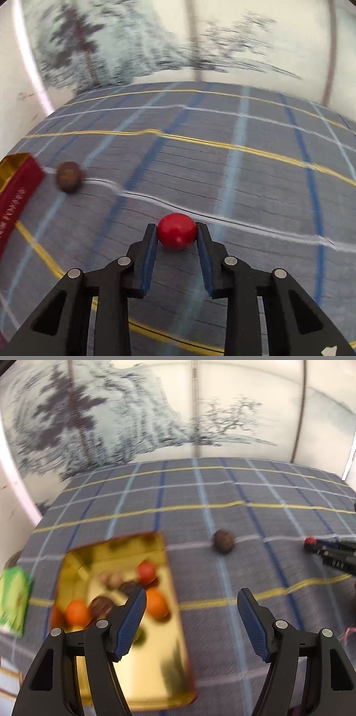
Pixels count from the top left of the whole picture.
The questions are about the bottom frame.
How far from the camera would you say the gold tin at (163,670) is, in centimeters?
approximately 17 cm
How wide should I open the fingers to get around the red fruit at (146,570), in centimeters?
approximately 3 cm
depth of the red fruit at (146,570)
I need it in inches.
approximately 9 in
